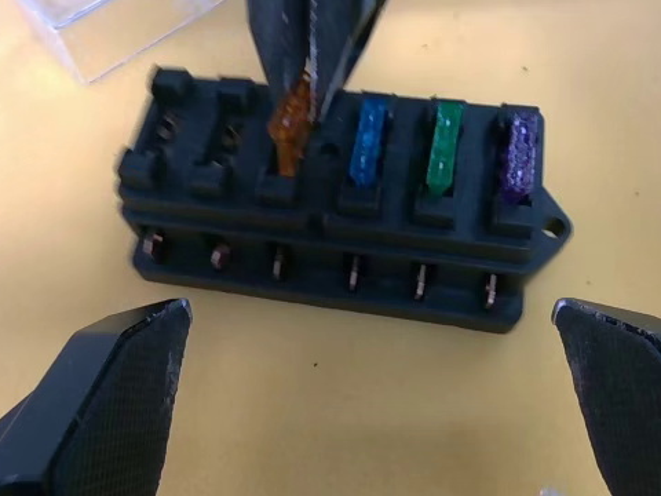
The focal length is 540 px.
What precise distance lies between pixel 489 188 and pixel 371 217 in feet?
0.091

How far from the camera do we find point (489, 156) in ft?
0.408

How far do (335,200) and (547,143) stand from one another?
7.1cm

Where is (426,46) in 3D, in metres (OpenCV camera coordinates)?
(0.030, -0.063, 0.174)

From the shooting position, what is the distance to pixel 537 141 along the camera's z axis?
0.400ft

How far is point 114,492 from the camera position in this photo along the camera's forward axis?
0.221ft

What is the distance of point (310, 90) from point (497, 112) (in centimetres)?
4.6

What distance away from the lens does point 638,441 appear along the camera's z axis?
76mm

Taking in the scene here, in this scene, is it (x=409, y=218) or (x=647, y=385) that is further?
(x=409, y=218)

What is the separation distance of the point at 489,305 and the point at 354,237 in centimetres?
3.6

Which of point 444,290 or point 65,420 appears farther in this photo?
point 444,290

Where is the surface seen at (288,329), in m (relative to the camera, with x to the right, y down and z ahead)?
(-0.010, 0.020, 0.134)

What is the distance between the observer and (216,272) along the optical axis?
0.442ft

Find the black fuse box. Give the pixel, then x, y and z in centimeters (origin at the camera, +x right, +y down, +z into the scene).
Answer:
(335, 212), at (0.1, -0.8, 11.8)

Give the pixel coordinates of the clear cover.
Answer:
(114, 2)

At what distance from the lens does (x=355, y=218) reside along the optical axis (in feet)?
0.386

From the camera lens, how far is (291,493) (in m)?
0.111

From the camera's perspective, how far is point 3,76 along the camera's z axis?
0.588ft
